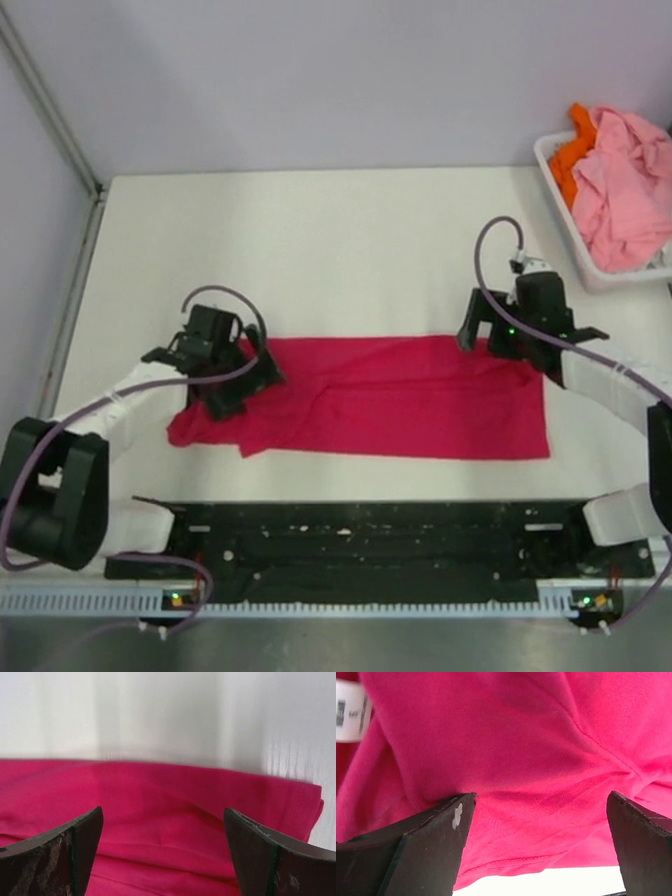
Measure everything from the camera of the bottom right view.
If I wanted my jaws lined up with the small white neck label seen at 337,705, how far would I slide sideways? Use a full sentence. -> The side offset from the fingertips to the small white neck label seen at 337,705 works out to 8.8 centimeters left.
